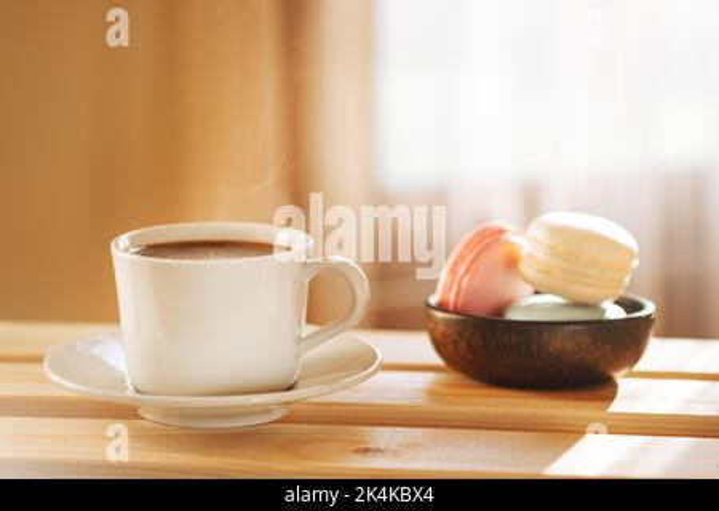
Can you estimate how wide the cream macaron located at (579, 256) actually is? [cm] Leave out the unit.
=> 5.0
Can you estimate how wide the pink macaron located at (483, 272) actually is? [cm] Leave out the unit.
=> 4.5
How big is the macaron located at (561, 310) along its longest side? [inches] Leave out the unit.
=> 2.1
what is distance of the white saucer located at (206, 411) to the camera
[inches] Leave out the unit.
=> 26.0
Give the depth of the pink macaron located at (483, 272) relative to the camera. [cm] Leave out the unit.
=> 73.0
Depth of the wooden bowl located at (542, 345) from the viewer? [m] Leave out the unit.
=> 0.701
